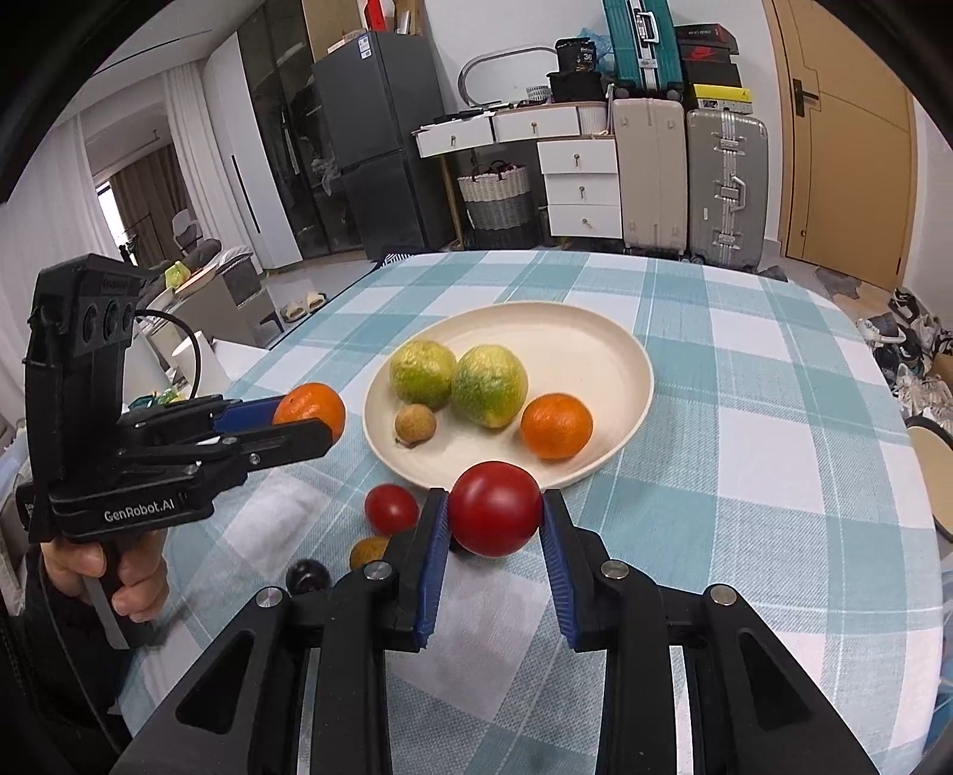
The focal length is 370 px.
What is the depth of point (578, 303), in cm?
37.0
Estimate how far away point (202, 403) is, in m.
0.16
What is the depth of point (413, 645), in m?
0.06
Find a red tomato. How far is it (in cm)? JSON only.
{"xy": [494, 507], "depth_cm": 11.3}
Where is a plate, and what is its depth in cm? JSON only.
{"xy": [573, 351], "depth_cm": 29.4}
